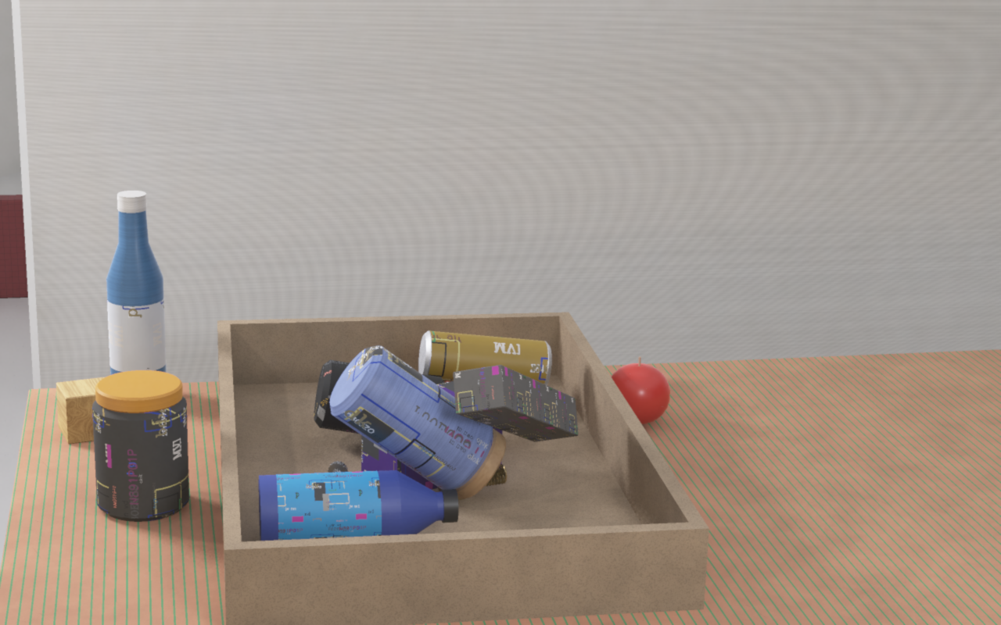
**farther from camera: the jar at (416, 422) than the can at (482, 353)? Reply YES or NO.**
NO

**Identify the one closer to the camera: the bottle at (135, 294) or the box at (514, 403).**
the box

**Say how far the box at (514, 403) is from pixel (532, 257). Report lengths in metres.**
0.87 metres

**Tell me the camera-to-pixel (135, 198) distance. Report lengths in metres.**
1.87 metres

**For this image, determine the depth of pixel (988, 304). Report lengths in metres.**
2.58 metres

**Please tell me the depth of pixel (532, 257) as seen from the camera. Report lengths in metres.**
2.42 metres

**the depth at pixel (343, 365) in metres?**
1.80 metres

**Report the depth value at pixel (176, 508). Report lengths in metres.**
1.66 metres

